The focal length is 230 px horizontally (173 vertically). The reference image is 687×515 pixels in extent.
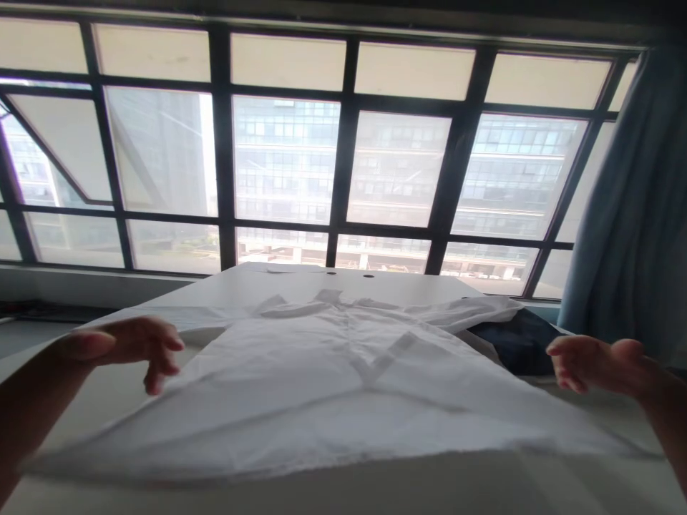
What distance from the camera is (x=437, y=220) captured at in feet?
5.556

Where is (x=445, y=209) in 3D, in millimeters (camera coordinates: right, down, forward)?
(755, -472, 1673)

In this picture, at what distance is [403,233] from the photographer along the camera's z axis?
1.709 m

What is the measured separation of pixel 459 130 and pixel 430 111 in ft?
0.885

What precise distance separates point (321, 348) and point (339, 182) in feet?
5.182

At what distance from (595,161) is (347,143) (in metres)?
1.875

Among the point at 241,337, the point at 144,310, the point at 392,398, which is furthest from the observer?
the point at 144,310

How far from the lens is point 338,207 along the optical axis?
5.362ft

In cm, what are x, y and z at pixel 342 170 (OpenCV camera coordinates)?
(-0.6, -79.6, 158.1)

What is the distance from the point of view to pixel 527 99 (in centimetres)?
163.3

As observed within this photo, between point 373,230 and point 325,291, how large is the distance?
1.030m

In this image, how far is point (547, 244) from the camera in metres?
1.896

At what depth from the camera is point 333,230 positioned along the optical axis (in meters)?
1.695

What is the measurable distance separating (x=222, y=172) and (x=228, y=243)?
70.0cm

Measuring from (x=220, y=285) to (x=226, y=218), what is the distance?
3.707 ft

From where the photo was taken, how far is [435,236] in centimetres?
167.0

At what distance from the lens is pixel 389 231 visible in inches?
65.99

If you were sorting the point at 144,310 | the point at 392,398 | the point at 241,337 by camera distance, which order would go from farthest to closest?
1. the point at 144,310
2. the point at 241,337
3. the point at 392,398

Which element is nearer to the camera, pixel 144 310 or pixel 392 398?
pixel 392 398

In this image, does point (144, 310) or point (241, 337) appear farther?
point (144, 310)

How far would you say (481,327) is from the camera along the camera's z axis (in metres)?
0.565

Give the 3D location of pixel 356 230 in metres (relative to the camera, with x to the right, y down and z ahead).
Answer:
(0.096, -0.264, 1.679)
